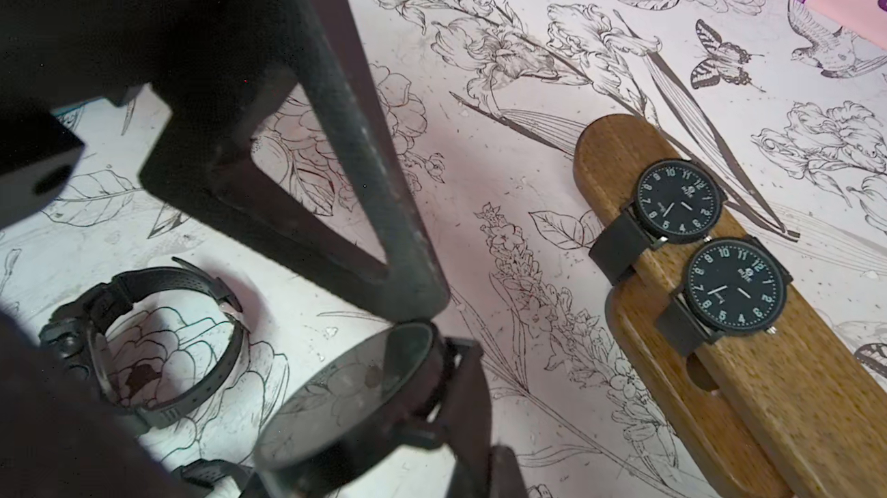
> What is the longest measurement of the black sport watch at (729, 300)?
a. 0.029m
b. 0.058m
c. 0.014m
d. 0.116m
b
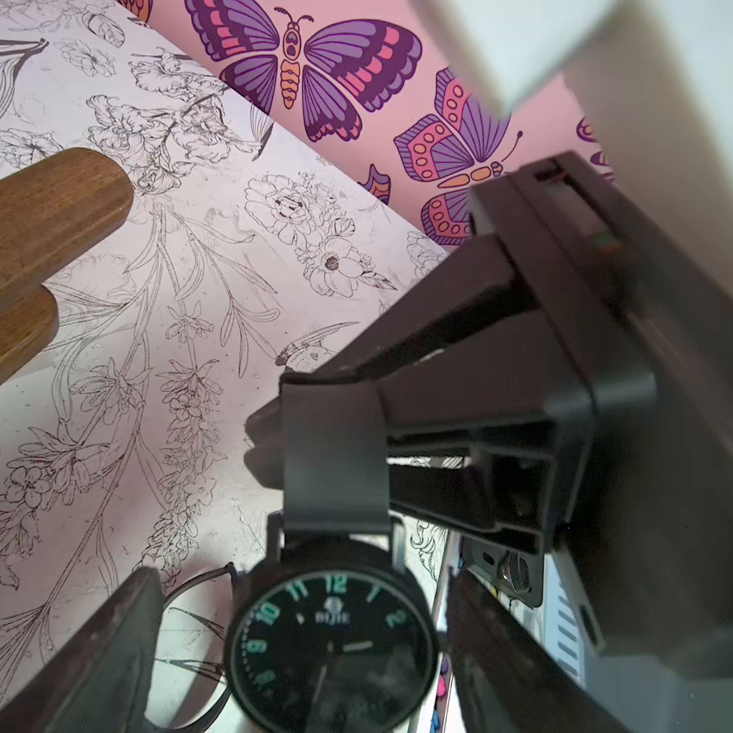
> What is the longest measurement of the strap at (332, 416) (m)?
0.030m.
